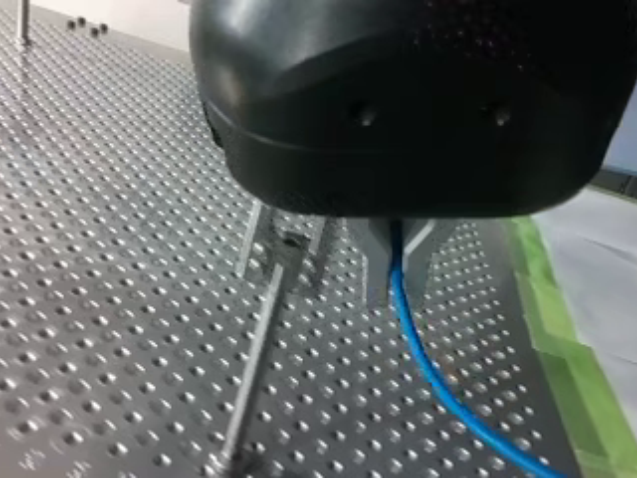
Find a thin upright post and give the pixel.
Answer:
(257, 331)

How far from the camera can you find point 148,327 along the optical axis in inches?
13.73

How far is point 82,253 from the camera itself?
0.392m

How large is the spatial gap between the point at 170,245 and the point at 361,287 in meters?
0.139

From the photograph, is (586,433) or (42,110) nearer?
(586,433)

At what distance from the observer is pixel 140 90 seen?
66.7 cm

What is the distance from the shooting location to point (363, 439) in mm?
316

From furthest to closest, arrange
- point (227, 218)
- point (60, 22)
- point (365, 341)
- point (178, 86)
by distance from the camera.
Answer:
point (60, 22), point (178, 86), point (227, 218), point (365, 341)

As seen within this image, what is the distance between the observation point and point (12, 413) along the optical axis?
27.8 cm

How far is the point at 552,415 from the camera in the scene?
1.225 ft

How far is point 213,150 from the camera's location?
22.99 inches

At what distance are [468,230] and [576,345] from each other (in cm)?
16.9

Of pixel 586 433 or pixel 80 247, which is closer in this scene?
pixel 586 433

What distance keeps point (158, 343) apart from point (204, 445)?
0.243ft

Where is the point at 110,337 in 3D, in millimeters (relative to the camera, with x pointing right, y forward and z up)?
(-113, 337, -54)

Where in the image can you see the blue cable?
(424, 371)

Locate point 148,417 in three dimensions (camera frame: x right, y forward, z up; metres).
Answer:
(-0.082, 0.294, -0.086)

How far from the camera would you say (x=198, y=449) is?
28.7 cm

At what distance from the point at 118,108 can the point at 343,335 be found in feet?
1.179
